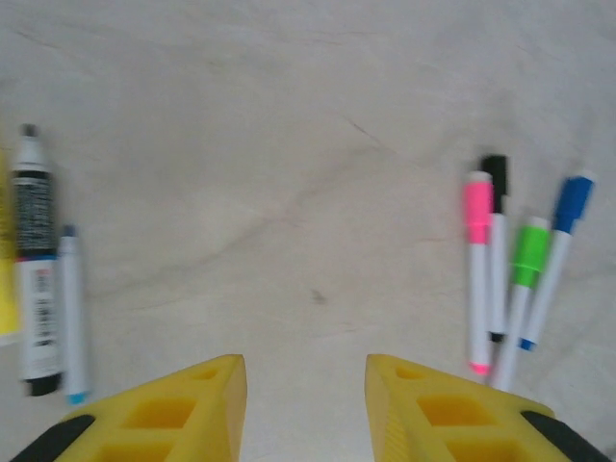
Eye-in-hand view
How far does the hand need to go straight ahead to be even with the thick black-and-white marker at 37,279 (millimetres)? approx. 83 millimeters
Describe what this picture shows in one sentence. Two yellow gripper jaws reach over a pale, faintly marked surface with a group of colorful markers on the right and a few more markers or pen-like items on the left.
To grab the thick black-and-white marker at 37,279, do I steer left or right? left
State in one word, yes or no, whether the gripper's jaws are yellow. Yes
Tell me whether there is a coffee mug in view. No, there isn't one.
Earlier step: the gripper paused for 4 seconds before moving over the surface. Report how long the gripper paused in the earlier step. The gripper paused for 4 seconds.
